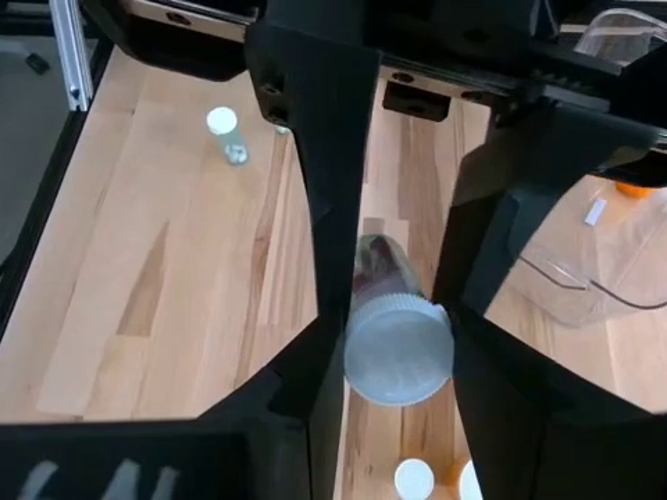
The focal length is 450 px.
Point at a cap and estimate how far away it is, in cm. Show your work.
Position in the image: (398, 346)
Endpoints: (398, 295), (398, 404)
Span in pixels = 404 - 295 = 109 px
True span ≈ 2.6 cm
Distance = focal length × true span / span in pixels = 450 × 2.6 / 109 = 10.7 cm
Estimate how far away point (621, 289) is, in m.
0.405
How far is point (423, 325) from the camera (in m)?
0.098
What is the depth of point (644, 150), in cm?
11.7
